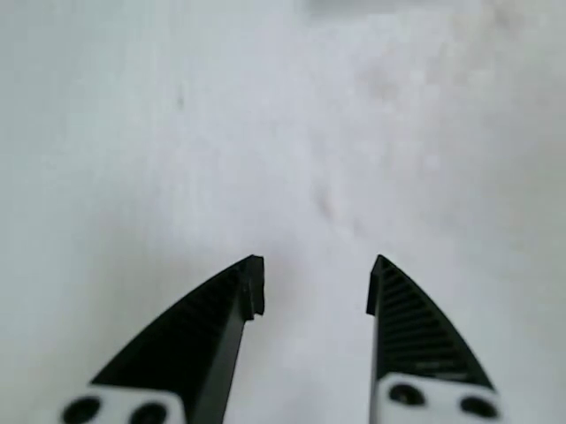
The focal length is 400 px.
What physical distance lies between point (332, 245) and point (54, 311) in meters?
0.150

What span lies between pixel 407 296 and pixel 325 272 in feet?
0.249

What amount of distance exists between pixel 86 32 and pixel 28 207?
0.121m

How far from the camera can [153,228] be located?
21.0cm

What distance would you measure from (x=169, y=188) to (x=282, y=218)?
66 millimetres

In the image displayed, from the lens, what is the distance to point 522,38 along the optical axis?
190mm

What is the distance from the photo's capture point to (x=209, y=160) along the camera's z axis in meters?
0.213

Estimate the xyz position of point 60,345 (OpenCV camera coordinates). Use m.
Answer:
(-0.113, 0.068, 0.204)

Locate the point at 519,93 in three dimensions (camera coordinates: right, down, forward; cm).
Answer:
(10.8, -5.4, 18.3)

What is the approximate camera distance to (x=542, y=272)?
0.160 meters

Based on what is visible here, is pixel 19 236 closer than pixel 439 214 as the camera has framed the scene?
No

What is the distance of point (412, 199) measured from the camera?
181mm

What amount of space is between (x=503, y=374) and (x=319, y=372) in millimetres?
71

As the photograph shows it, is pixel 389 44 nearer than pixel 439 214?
No

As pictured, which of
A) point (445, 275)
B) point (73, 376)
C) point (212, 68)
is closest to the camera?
point (445, 275)

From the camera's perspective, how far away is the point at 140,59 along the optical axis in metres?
0.246

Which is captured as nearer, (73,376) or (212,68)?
(73,376)

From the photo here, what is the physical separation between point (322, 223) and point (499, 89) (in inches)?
4.04

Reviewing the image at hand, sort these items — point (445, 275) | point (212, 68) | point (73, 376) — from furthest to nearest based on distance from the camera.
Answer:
point (212, 68) > point (73, 376) > point (445, 275)

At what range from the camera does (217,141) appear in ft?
0.706

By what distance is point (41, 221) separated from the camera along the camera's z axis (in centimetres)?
23.0

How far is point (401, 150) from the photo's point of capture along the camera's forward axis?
0.619 ft

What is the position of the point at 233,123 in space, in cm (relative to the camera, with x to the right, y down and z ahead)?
(-2.7, -4.8, 21.6)
